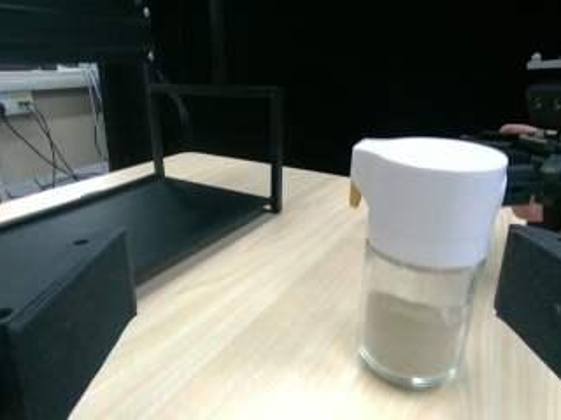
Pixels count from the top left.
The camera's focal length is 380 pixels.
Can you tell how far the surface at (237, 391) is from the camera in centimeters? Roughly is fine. That's 19 cm.
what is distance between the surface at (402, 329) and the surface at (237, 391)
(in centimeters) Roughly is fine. That's roughly 8 cm.
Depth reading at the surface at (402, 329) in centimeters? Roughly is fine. I'd say 17 cm.
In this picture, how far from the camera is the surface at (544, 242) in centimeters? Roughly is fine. It's about 8 cm away.
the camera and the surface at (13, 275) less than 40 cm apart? Yes.
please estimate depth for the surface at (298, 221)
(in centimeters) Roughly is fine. The surface at (298, 221) sits about 38 cm away.
